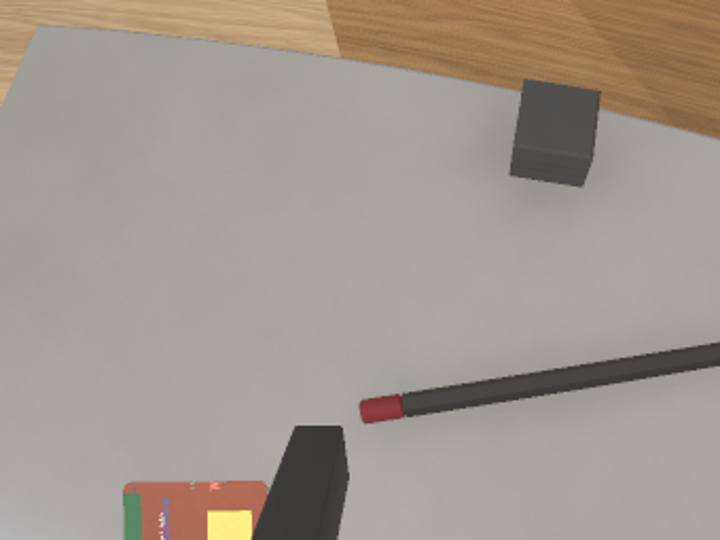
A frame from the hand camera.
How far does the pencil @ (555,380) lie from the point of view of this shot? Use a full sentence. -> The distance from the camera to the pencil @ (555,380) is 251 mm.
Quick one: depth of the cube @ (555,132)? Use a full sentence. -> The camera sees the cube @ (555,132) at a depth of 256 mm.
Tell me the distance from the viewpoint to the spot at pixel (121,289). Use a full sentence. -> The spot at pixel (121,289) is at a depth of 289 mm.
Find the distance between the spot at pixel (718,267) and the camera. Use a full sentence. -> The spot at pixel (718,267) has a depth from the camera of 263 mm.
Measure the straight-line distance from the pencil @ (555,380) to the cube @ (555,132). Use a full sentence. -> The direct distance between the pencil @ (555,380) and the cube @ (555,132) works out to 82 mm.
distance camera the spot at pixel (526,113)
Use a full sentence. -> In camera coordinates, the spot at pixel (526,113) has a depth of 259 mm.
